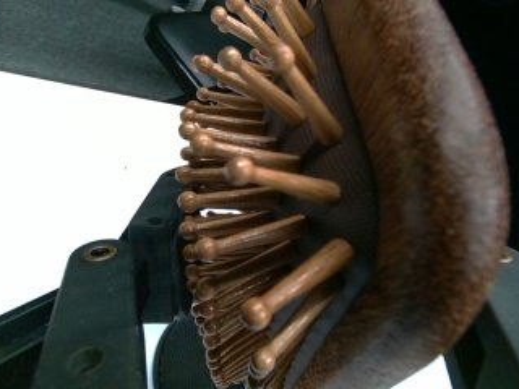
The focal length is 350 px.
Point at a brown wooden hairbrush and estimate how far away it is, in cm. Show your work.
Position in the image: (341, 269)
Endpoints: (180, 194), (508, 194)
Size in pixels = 508 - 180 = 328 px
Physical size: about 6.1 cm
Distance from the camera = focal length * physical size / size in pixels = 350 * 6.1 / 328 = 6.5 cm
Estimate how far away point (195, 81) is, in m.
0.774
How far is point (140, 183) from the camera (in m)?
0.269
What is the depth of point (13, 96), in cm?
26.8
